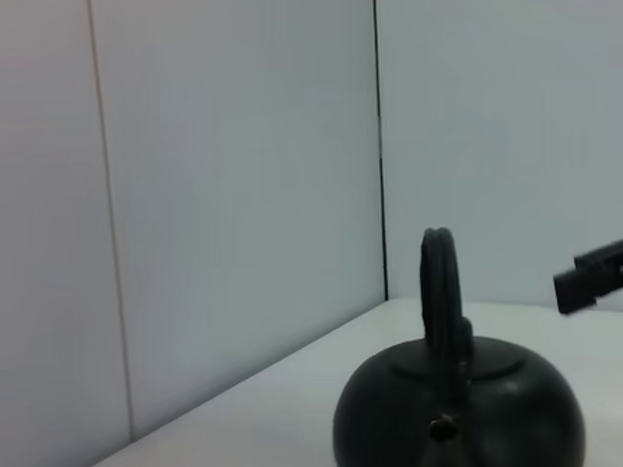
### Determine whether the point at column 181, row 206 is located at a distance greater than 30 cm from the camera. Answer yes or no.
yes

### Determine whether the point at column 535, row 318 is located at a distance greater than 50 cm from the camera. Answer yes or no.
yes

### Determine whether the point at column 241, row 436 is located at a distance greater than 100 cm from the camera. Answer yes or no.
no

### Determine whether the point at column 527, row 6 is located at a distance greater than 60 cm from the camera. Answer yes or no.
yes

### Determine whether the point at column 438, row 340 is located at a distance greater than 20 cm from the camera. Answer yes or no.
yes

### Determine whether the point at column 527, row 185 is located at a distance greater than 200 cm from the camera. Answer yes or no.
no

